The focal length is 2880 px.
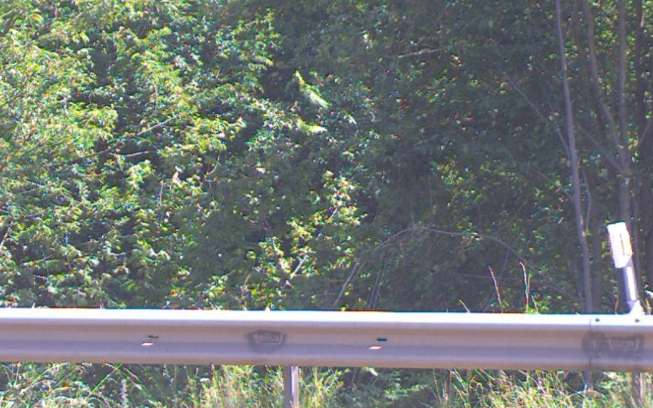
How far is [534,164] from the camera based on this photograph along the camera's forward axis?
20704 millimetres

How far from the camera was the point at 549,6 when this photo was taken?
2080 cm

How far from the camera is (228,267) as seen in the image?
2491 centimetres

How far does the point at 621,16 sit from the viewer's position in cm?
2134

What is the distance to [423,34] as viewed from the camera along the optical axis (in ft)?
72.0

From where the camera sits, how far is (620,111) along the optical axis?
74.2 feet

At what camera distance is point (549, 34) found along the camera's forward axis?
20.6 m
